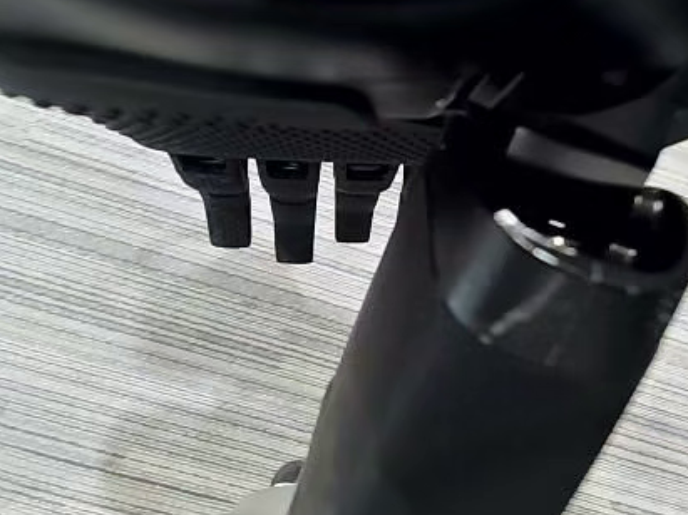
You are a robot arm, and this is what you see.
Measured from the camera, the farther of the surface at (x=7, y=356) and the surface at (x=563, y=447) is the surface at (x=7, y=356).
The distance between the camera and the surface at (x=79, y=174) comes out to 56.3cm.
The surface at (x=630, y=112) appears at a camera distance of 6.3cm.
